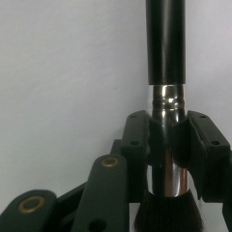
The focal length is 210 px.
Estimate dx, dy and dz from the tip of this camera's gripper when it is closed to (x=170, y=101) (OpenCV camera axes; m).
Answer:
(-0.004, -0.014, -0.026)

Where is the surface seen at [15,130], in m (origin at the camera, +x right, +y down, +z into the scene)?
(-0.057, 0.009, 0.130)

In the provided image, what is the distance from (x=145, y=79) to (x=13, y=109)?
3.07 inches

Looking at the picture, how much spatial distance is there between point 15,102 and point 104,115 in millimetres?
50

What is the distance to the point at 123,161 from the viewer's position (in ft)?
0.23

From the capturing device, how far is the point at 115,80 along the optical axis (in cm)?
12.8

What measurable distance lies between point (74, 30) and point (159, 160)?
0.290ft

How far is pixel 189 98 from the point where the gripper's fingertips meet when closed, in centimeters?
3.4

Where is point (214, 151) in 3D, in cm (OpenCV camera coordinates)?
(3.4, 1.2, 6.8)

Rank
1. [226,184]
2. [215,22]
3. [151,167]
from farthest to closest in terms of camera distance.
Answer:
1. [215,22]
2. [151,167]
3. [226,184]

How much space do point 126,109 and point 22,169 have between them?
0.07 meters

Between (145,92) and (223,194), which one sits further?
(145,92)

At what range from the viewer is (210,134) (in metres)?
0.08

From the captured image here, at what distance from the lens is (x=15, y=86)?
0.13m

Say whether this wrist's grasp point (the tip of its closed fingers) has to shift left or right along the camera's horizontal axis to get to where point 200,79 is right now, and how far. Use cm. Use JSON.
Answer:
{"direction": "right", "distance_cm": 2.8}

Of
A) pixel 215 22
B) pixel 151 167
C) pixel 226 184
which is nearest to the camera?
pixel 226 184

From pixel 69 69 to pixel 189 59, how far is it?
0.07 metres

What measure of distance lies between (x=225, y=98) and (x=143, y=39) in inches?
2.58

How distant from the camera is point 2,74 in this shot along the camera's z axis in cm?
12.7

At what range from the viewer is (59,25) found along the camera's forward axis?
0.12 metres

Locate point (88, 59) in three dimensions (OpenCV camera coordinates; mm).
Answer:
(-16, -33, 127)

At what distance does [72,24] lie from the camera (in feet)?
0.41

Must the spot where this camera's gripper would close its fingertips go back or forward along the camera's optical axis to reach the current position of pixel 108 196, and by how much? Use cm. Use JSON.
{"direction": "back", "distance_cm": 5.4}

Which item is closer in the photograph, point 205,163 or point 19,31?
point 205,163

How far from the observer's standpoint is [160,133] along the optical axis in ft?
0.28

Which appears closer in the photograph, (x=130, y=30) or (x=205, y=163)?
(x=205, y=163)

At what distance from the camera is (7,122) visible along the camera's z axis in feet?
0.43
